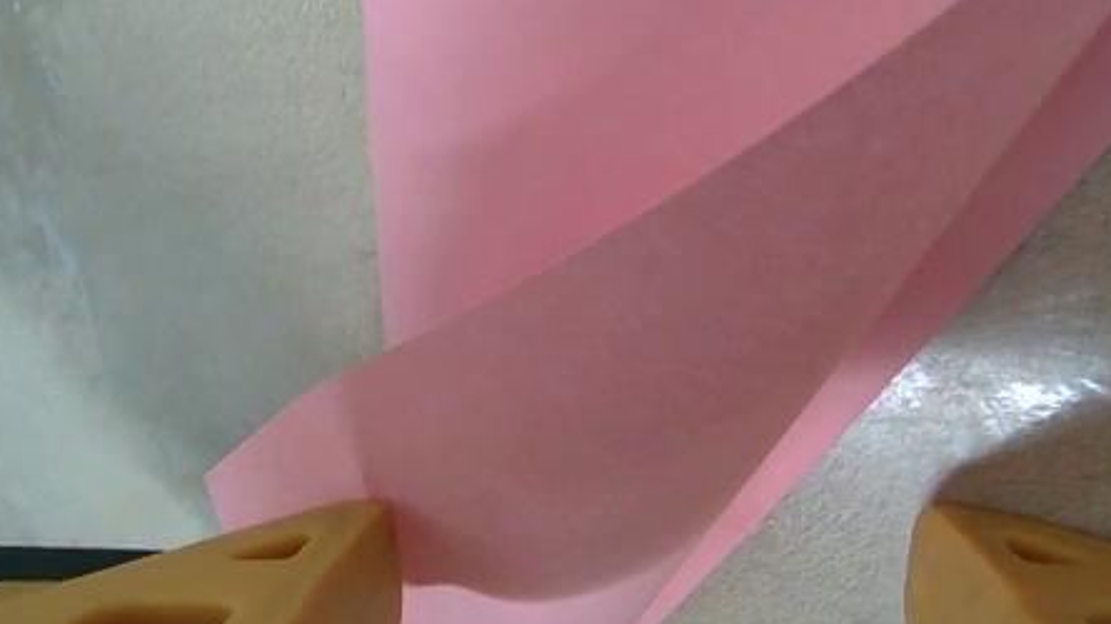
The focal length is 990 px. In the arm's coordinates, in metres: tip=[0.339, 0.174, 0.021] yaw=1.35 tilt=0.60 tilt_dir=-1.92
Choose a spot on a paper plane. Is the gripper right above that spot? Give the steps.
Paper plane: pixel (612, 96)
Going straight down, the gripper lands at: (706, 498)
Gap right in the picture: about -0.010 m
Gap up in the picture: about 0.041 m
Picture right, in the arm's axes = (cos(yaw), sin(yaw)) = (cos(1.35), sin(1.35)) = (0.219, 0.976)
Picture up, in the arm's axes = (-sin(yaw), cos(yaw)) = (-0.976, 0.219)
Move = gap right * picture right + gap up * picture up = -0.010 * (0.219, 0.976) + 0.041 * (-0.976, 0.219) = (-0.042, -0.001) m
New position = tip + move = (0.339, 0.174) + (-0.042, -0.001) = (0.297, 0.173) m
Distance to move = sqrt((-0.042)^2 + (-0.001)^2) = 0.042 m
Lined up (within 0.02 m)? 0.042 >= 0.02, so no
